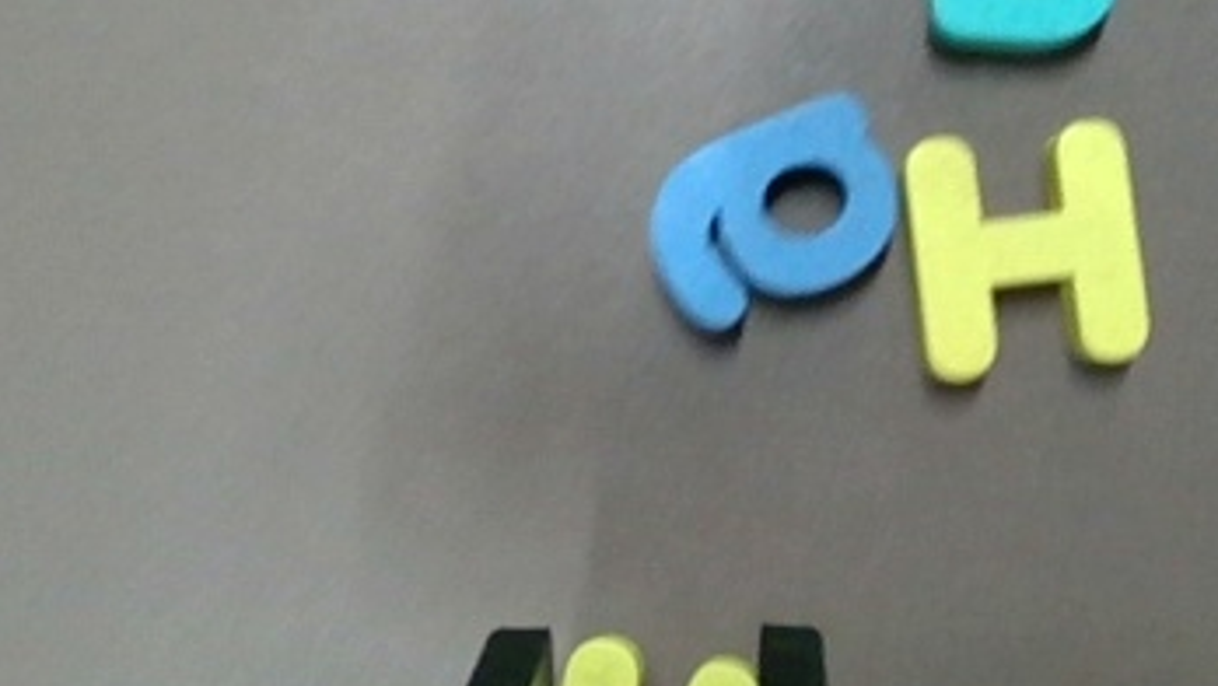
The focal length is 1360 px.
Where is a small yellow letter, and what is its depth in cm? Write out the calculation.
Position in the image: (1079, 246)
Edge pixels: (916, 265), (1134, 236)
Apparent span = √((1134 − 916)² + (265 − 236)²) = 220 px
True span ≈ 2.9 cm
Depth = focal length × true span ÷ apparent span = 1360 × 2.9 ÷ 220 = 17.9 cm
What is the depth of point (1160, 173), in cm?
18.8
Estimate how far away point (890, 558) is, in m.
0.183
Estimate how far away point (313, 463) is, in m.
0.186
